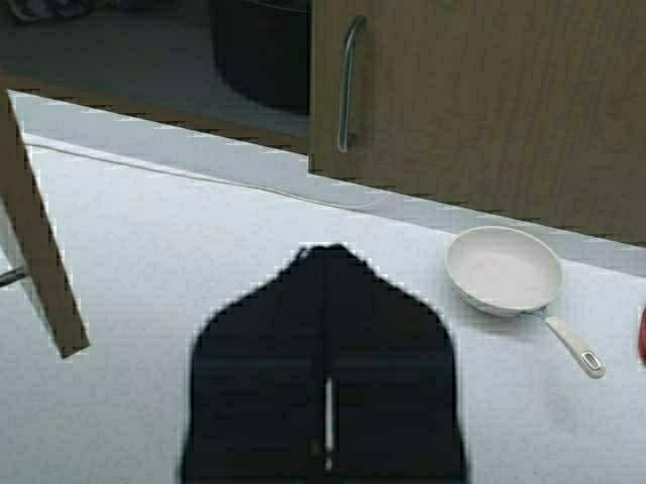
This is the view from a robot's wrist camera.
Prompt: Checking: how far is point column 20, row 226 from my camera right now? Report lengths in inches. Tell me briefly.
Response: Somewhere near 13.4 in.

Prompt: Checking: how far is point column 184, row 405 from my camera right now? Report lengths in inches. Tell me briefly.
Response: Somewhere near 28.0 in.

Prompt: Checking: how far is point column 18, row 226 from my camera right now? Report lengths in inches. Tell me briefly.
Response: Somewhere near 13.3 in.

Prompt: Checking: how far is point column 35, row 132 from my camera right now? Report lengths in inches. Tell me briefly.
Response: Somewhere near 41.4 in.

